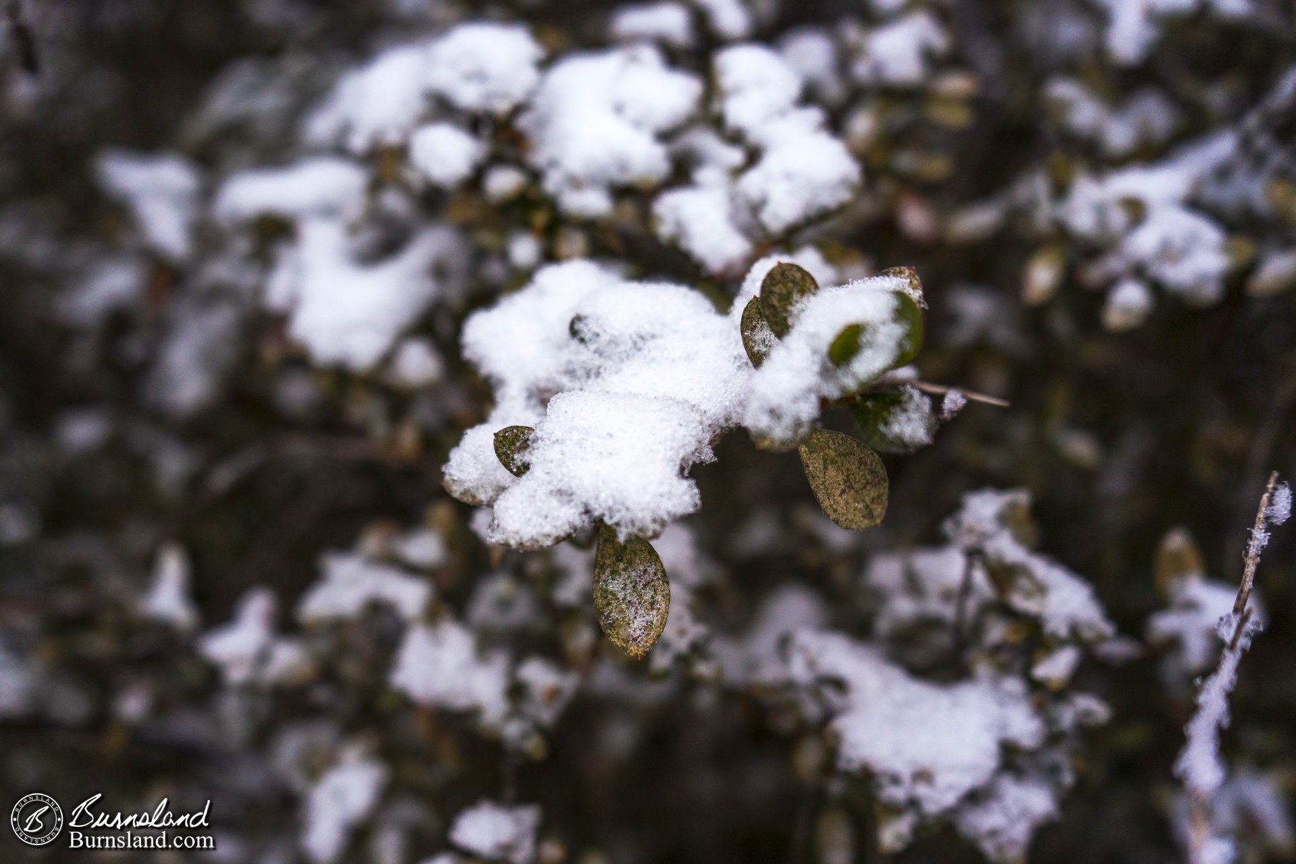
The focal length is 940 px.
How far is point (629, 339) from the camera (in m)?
0.16
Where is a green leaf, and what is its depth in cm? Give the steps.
Position in the image: (630, 592)
Endpoints: (612, 528), (642, 655)
Size in pixels = √((642 - 612)² + (655 - 528)²) = 130 px
True size ≈ 2.0 cm
Distance from the camera = focal length × true size / size in pixels = 940 × 2.0 / 130 = 14.5 cm
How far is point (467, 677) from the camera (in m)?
0.21
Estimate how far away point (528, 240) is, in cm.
20.0
